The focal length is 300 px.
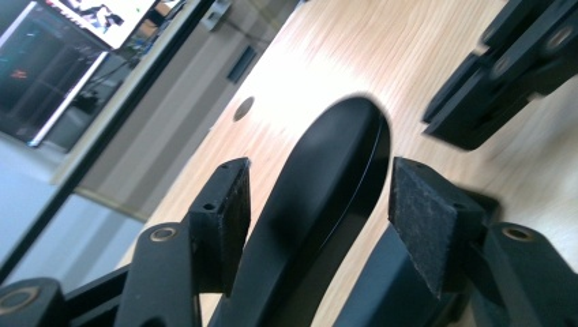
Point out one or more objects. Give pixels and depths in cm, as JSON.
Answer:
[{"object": "case", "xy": [321, 184], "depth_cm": 8.7}]

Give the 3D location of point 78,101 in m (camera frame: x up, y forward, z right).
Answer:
(0.342, 1.624, -1.171)

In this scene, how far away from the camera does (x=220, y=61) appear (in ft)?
4.874

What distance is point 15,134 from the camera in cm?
144.5

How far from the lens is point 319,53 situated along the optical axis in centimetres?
39.5

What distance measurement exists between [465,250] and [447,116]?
87 mm

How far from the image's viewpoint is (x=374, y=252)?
0.556 feet

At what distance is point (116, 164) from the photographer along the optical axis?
1.326m

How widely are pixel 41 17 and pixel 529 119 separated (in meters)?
1.960

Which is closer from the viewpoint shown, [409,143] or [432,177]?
[432,177]

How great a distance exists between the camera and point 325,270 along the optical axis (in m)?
0.088

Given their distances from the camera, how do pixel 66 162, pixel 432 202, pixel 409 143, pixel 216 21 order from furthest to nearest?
pixel 216 21 > pixel 66 162 > pixel 409 143 > pixel 432 202

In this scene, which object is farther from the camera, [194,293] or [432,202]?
[432,202]

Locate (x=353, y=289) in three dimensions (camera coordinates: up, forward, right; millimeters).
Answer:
(-71, 167, 36)

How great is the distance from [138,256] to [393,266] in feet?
0.442

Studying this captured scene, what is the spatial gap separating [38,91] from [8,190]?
2.010 ft

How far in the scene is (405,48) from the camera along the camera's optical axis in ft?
0.893

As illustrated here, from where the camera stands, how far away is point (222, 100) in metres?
1.563
